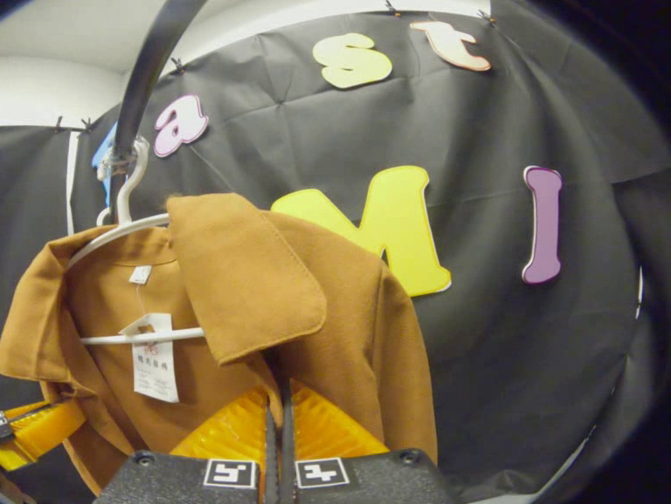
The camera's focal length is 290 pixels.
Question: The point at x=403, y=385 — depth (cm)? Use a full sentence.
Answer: The depth of the point at x=403, y=385 is 16.2 cm.

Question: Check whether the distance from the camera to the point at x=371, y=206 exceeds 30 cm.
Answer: Yes

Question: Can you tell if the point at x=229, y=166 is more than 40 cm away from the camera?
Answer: Yes

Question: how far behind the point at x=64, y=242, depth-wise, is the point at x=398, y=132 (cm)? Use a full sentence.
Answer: The front-to-back separation from the point at x=64, y=242 back to the point at x=398, y=132 is 43.6 cm.

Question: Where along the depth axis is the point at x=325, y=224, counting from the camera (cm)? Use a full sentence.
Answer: The point at x=325, y=224 lies at roughly 59.4 cm from the camera.

